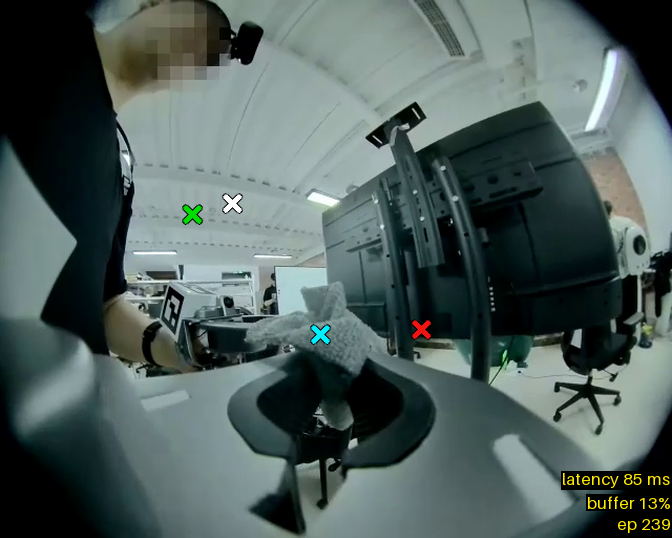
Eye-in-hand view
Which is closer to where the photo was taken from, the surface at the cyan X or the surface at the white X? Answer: the surface at the cyan X
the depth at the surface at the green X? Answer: approx. 237.7cm
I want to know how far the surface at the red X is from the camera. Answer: approx. 45.9cm
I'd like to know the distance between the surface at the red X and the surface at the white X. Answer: approx. 319.6cm
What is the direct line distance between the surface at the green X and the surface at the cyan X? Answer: approx. 380.6cm
